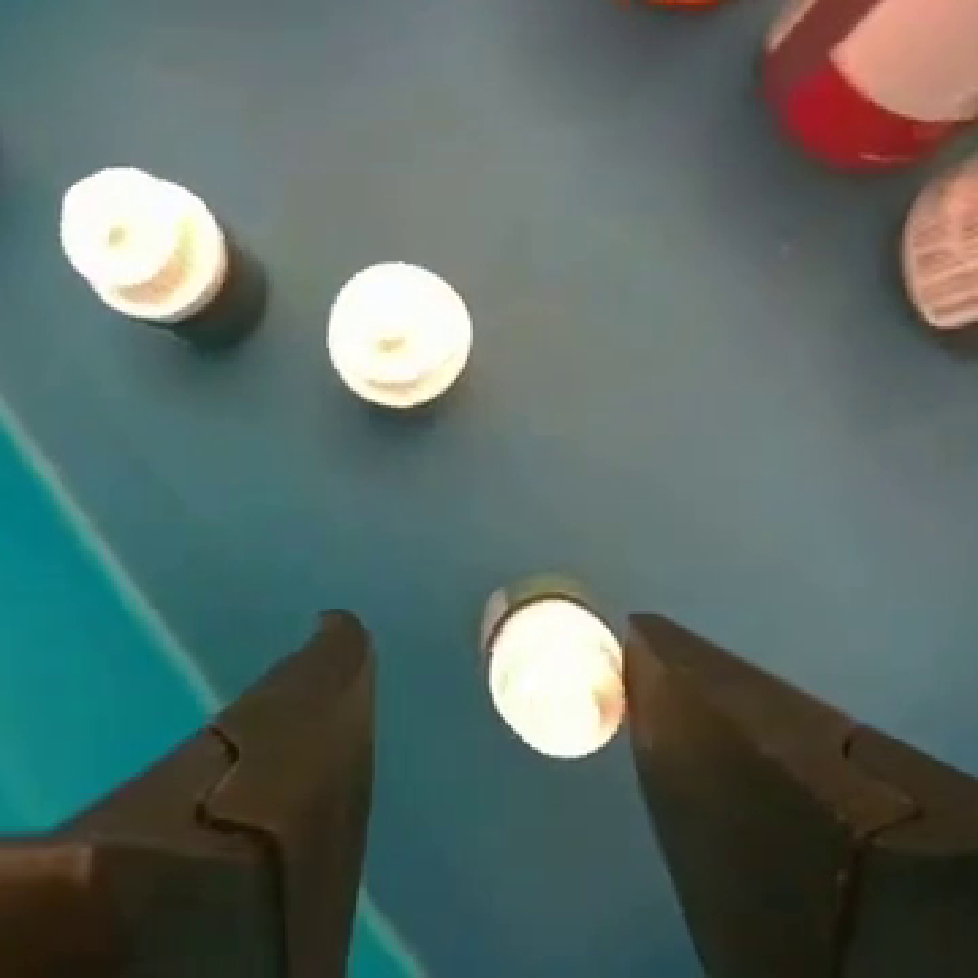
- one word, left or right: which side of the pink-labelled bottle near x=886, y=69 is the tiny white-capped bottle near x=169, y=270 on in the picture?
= left
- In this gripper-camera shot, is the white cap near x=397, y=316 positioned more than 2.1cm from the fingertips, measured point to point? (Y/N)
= Y.
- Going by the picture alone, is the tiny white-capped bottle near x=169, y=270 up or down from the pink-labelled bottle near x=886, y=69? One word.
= down
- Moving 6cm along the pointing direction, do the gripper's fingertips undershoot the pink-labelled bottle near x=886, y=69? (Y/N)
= N.
